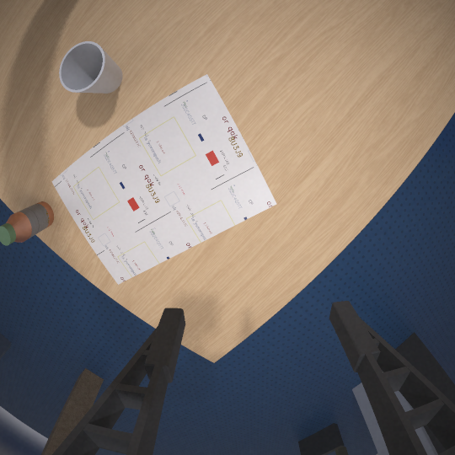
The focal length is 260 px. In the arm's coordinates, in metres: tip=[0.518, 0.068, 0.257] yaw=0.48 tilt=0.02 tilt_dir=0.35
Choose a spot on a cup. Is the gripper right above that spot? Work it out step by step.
Cup: at (88, 68)
Going straight down, the gripper lands at: (236, 193)
Offset right in the picture ≈ -0.199 m
Offset up in the picture ≈ 0.198 m
Picture right, in the arm's axes = (cos(yaw), sin(yaw)) = (cos(0.48), sin(0.48)) = (0.887, 0.462)
Picture up, in the arm's axes = (-sin(yaw), cos(yaw)) = (-0.462, 0.887)
Move = offset right × picture right + offset up × picture up = -0.199 × (0.887, 0.462) + 0.198 × (-0.462, 0.887) = (-0.268, 0.084) m
Goal = tip + move = (0.518, 0.068) + (-0.268, 0.084) = (0.250, 0.152) m
Length of the move = √((-0.268)² + 0.084²) = 0.281 m
Lined up (within 0.02 m)? 0.281 ≥ 0.02, so no
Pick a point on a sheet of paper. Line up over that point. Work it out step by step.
Sheet of paper: at (164, 182)
Going straight down, the gripper lands at: (236, 193)
Offset right in the picture ≈ -0.102 m
Offset up in the picture ≈ 0.020 m
Picture right, in the arm's axes = (cos(yaw), sin(yaw)) = (cos(0.48), sin(0.48)) = (0.887, 0.462)
Picture up, in the arm's axes = (-sin(yaw), cos(yaw)) = (-0.462, 0.887)
Move = offset right × picture right + offset up × picture up = -0.102 × (0.887, 0.462) + 0.020 × (-0.462, 0.887) = (-0.100, -0.029) m
Goal = tip + move = (0.518, 0.068) + (-0.100, -0.029) = (0.418, 0.039) m
Length of the move = √((-0.100)² + (-0.029)²) = 0.104 m
Lined up before the move (within 0.02 m)? 0.104 ≥ 0.02, so no
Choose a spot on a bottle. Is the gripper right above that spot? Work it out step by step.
Bottle: at (26, 223)
Going straight down, the gripper lands at: (236, 193)
Offset right in the picture ≈ -0.311 m
Offset up in the picture ≈ -0.010 m
Picture right, in the arm's axes = (cos(yaw), sin(yaw)) = (cos(0.48), sin(0.48)) = (0.887, 0.462)
Picture up, in the arm's axes = (-sin(yaw), cos(yaw)) = (-0.462, 0.887)
Move = offset right × picture right + offset up × picture up = -0.311 × (0.887, 0.462) + (-0.010) × (-0.462, 0.887) = (-0.271, -0.153) m
Goal = tip + move = (0.518, 0.068) + (-0.271, -0.153) = (0.247, -0.085) m
Length of the move = √((-0.271)² + (-0.153)²) = 0.311 m
Lined up (within 0.02 m)? 0.311 ≥ 0.02, so no
